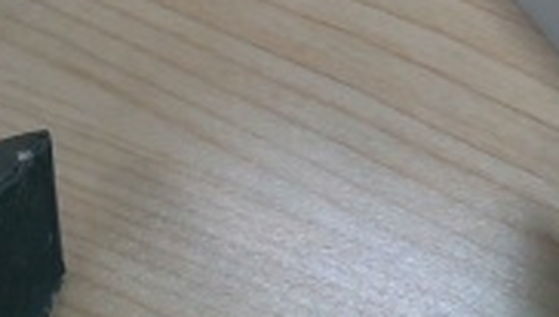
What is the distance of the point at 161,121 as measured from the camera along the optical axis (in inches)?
4.57

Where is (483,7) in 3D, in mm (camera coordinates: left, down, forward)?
(-39, -29, 128)

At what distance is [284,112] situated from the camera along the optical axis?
117 millimetres

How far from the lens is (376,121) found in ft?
0.38

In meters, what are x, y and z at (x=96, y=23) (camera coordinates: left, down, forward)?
(0.035, -0.026, 0.125)

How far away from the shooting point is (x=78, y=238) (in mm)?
107

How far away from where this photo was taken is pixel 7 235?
0.07m

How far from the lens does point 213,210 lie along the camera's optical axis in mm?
109

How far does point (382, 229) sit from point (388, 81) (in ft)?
0.09

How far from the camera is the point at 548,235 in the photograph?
0.11 metres

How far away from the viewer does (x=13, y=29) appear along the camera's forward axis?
0.405ft

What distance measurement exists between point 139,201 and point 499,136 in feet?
0.20

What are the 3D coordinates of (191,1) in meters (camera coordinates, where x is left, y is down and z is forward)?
(0.017, -0.030, 0.127)

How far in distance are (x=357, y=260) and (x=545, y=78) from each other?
0.162ft

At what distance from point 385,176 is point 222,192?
27 millimetres

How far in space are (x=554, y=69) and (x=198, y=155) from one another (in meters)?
0.07

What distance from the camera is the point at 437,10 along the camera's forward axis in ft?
0.42
